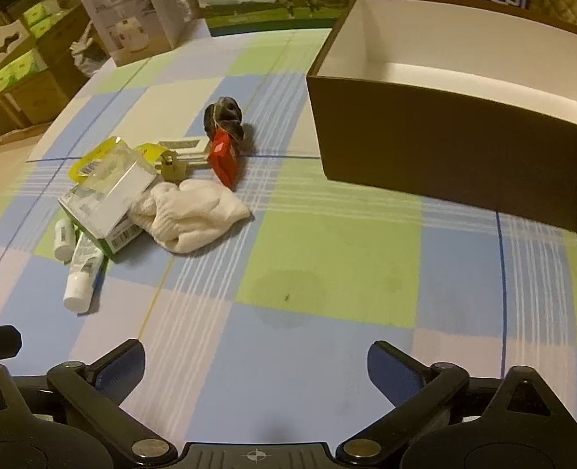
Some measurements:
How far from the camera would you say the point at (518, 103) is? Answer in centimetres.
38.0 centimetres.
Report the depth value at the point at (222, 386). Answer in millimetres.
251 millimetres.
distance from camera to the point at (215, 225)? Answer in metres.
Somewhere near 0.321 metres.
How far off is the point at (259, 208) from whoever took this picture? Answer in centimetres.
The point at (259, 208) sits about 35.0 centimetres away.
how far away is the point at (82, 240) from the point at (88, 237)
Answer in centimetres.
They're about 0.9 centimetres apart.
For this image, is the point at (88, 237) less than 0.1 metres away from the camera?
no
